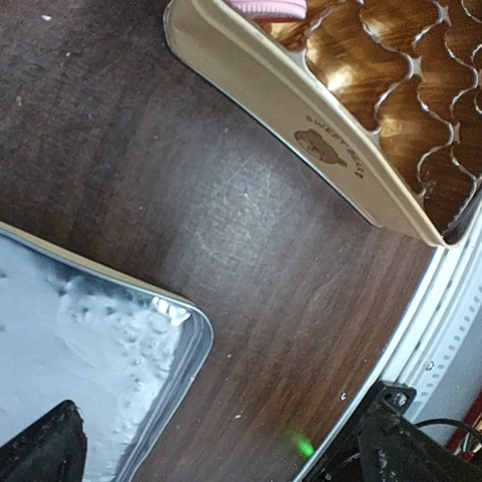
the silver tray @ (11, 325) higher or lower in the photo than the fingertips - higher
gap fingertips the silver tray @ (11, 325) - 0.113 metres
